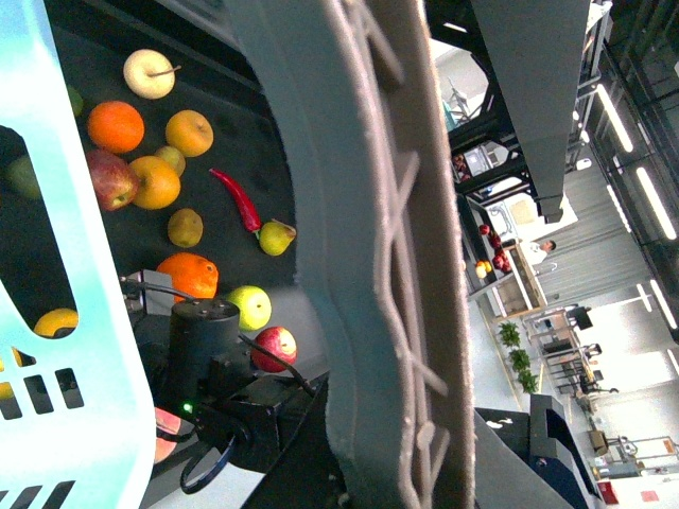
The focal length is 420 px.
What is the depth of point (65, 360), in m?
0.22
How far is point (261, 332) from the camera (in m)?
0.77
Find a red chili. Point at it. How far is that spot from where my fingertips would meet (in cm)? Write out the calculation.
Where the fingertips would meet: pixel (375, 348), depth ≈ 10.2 cm
Red chili: pixel (239, 200), depth ≈ 86.5 cm
Forward = object depth − fingertip depth = 86.5 − 10.2 = 76.3 cm
Right of the fingertips ≈ -21.2 cm
Down from the fingertips ≈ -14.1 cm
Straight-line distance = √(forward² + right² + down²) = √(76.3² + (-21.2)² + (-14.1)²) = 80.4 cm
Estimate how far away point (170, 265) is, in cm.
61.5
